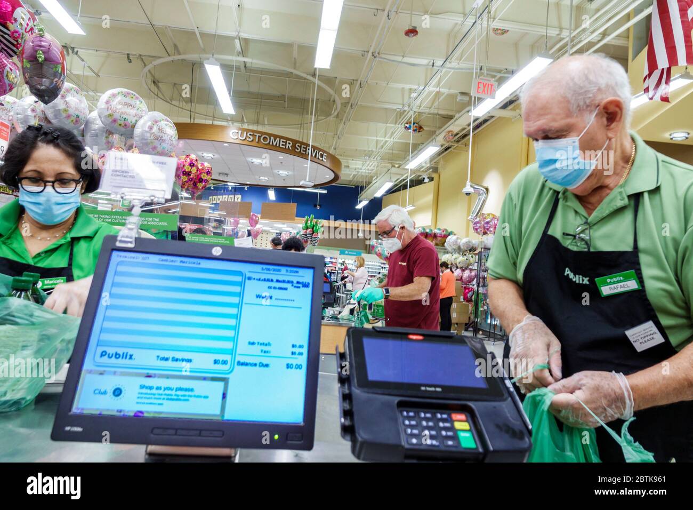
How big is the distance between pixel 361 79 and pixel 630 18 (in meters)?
5.40

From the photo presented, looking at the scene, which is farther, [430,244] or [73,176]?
[430,244]

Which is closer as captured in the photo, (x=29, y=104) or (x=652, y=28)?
(x=29, y=104)

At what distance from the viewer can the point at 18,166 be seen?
1408 millimetres

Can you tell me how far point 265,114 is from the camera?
45.5ft

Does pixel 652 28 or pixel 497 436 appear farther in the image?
pixel 652 28

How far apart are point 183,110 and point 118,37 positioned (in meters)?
4.13

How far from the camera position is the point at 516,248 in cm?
135

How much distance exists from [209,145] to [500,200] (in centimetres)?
793

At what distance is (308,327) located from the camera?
77 centimetres

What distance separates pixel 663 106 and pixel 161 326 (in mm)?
8100

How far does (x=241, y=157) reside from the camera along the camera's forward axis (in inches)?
425

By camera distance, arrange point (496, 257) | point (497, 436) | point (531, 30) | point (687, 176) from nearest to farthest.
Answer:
point (497, 436), point (687, 176), point (496, 257), point (531, 30)

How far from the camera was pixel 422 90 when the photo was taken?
9.80m

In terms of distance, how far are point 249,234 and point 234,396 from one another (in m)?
6.43

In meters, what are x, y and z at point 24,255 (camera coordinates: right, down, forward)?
(-1.11, 0.00, 1.39)

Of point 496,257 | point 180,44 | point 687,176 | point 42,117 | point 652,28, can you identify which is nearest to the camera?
point 687,176

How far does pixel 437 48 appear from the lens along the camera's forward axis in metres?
8.46

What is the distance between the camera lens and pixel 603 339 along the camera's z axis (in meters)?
1.03

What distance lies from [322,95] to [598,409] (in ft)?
40.3

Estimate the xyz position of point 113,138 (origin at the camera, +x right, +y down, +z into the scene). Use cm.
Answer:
(-163, -81, 283)

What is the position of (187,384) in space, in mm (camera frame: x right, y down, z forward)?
(-277, 226, 704)

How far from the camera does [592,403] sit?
84cm
